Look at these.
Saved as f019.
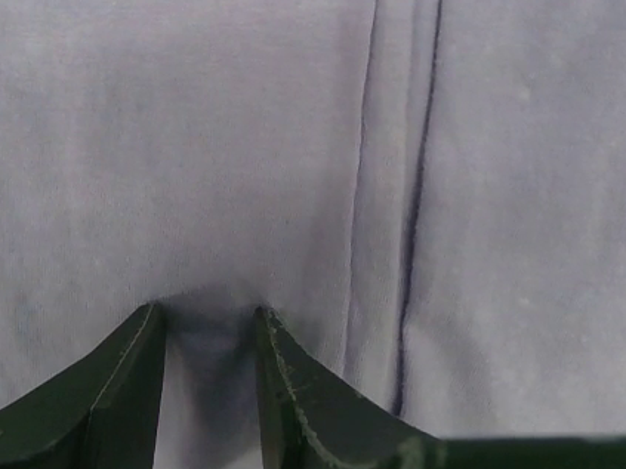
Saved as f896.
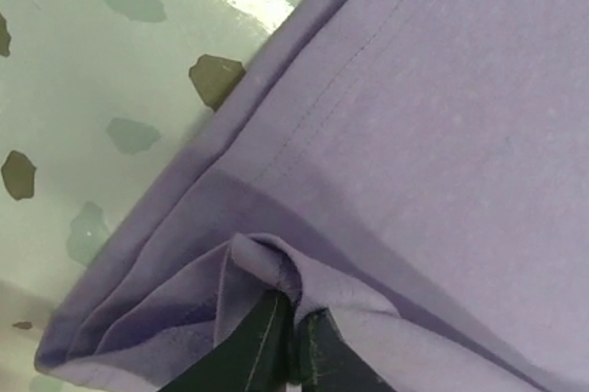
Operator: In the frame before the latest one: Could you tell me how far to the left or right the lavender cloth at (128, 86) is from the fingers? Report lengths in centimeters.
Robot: 1.7 to the left
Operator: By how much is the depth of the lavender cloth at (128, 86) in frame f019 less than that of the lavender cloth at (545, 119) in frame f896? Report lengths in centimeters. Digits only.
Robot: 6.2
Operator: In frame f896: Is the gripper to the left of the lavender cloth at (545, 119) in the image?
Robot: Yes.
